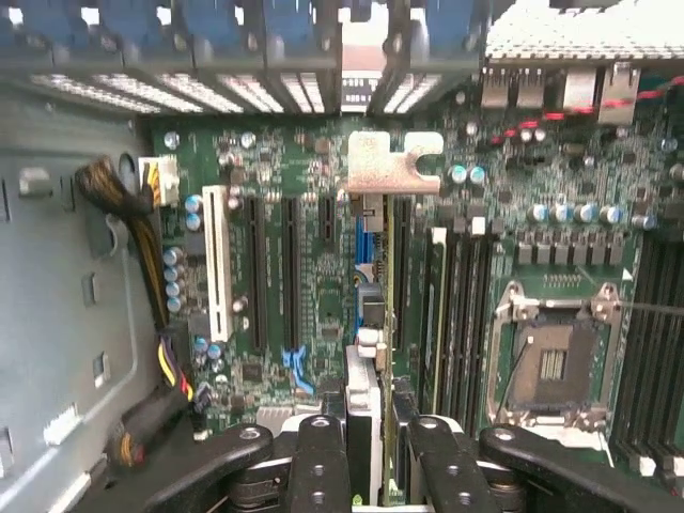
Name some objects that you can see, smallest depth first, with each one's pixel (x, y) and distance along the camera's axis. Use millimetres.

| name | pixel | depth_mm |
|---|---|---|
| blue capacitor | [477, 174] | 224 |
| blue capacitor | [459, 173] | 225 |
| black PCI slot | [326, 204] | 226 |
| black memory slot | [254, 206] | 227 |
| white PCI slot | [217, 244] | 227 |
| blue capacitor | [609, 215] | 227 |
| blue capacitor | [193, 202] | 227 |
| blue capacitor | [560, 214] | 227 |
| blue capacitor | [538, 213] | 227 |
| blue capacitor | [587, 213] | 227 |
| black memory slot | [291, 219] | 229 |
| blue capacitor | [193, 222] | 229 |
| black memory slot | [402, 205] | 229 |
| black memory slot | [483, 247] | 234 |
| blue capacitor | [171, 257] | 234 |
| blue capacitor | [173, 289] | 238 |
| blue capacitor | [174, 305] | 239 |
| blue capacitor | [201, 345] | 244 |
| black memory slot | [425, 321] | 245 |
| blue capacitor | [214, 352] | 245 |

